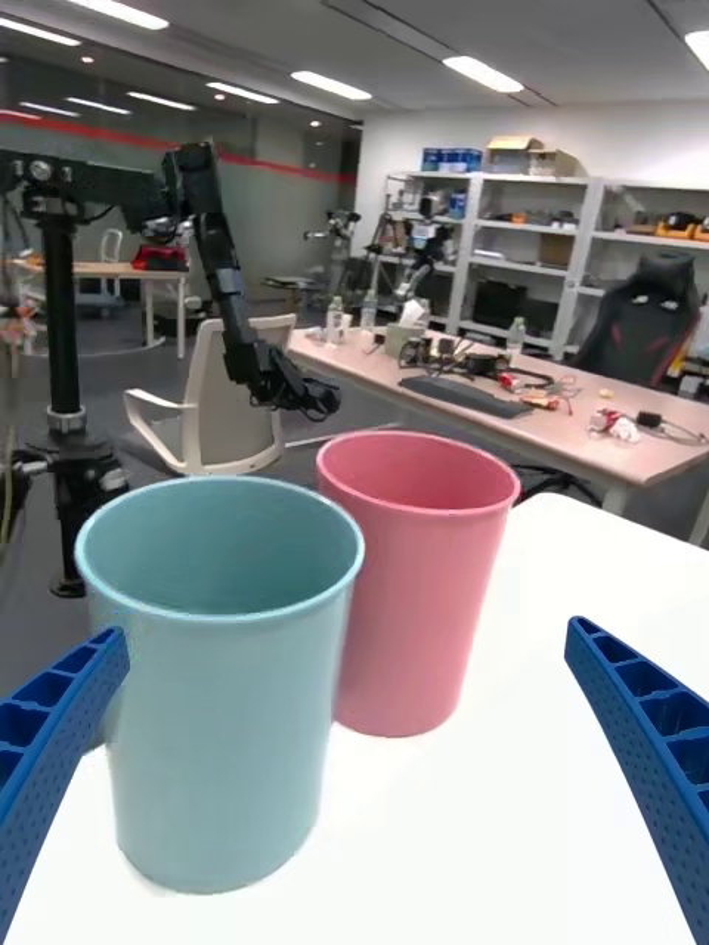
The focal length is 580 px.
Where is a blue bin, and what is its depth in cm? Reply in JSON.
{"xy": [222, 674], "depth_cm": 28.6}
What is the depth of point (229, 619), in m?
0.273
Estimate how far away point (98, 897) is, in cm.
35.8
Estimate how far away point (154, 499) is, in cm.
39.1
